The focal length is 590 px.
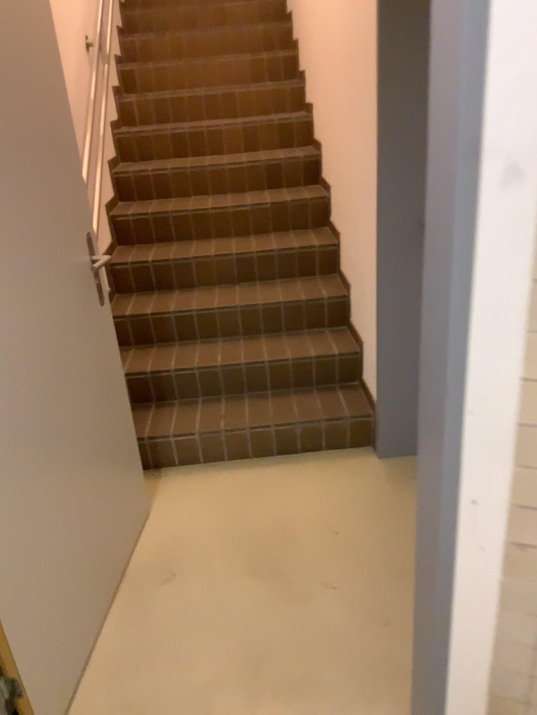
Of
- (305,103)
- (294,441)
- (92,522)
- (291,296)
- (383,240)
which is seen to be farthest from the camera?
(305,103)

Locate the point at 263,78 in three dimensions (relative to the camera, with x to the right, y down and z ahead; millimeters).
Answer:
(-29, -1783, 3881)

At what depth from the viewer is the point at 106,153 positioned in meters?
3.04

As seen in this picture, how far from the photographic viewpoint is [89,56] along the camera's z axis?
3.08 m

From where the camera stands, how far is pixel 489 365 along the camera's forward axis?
0.86m

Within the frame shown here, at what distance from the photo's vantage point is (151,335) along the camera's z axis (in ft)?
9.21

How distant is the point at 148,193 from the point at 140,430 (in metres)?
1.48

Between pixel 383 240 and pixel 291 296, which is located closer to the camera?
pixel 383 240

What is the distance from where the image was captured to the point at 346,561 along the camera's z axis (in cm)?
193

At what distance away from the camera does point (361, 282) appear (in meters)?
2.47

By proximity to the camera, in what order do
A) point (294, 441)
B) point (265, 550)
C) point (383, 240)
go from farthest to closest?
point (294, 441) → point (383, 240) → point (265, 550)

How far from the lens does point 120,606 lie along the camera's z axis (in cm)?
183

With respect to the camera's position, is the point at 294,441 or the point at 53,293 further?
the point at 294,441

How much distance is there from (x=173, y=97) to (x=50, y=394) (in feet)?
9.19

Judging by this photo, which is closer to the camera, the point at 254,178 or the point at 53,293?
the point at 53,293

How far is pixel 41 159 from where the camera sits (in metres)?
1.49

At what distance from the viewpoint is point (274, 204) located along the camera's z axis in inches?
126

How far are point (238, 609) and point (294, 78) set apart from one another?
3.34 metres

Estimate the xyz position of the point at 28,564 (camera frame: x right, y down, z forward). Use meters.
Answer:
(-0.54, 0.48, 1.33)

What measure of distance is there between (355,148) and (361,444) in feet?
3.95

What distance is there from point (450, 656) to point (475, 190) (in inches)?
33.0

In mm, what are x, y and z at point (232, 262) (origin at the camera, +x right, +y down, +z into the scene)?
(-178, -442, 3000)

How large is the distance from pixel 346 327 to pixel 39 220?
5.53 ft
